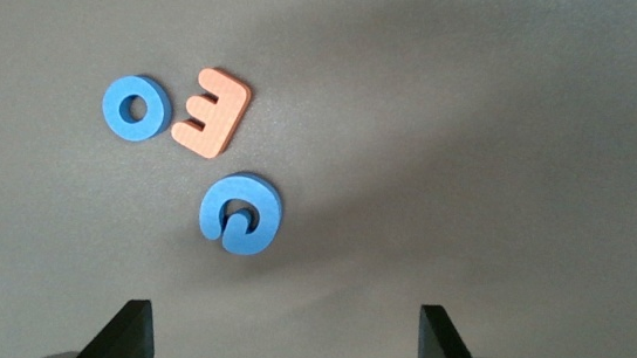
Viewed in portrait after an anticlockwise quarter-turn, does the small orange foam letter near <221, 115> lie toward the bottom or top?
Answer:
bottom
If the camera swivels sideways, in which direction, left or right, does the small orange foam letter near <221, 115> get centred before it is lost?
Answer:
left
